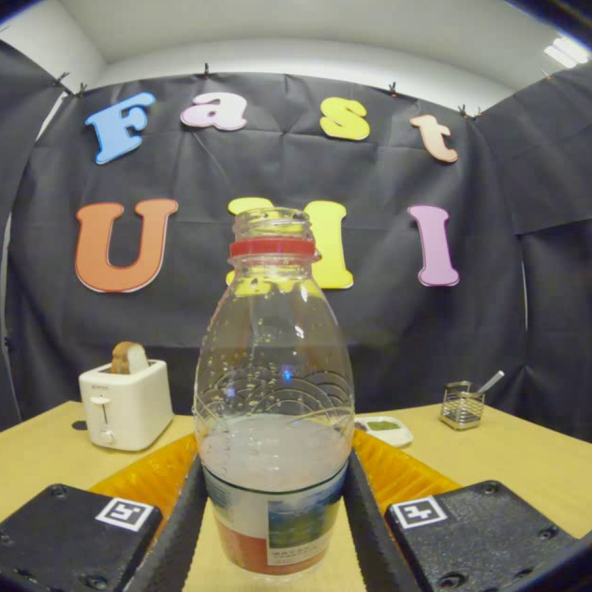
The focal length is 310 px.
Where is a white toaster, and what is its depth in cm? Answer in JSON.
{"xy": [125, 398], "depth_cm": 45.7}
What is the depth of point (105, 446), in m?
0.451
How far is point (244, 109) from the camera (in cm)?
83.9
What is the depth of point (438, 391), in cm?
82.3
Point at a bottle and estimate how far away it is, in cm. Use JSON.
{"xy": [274, 393], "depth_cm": 8.7}
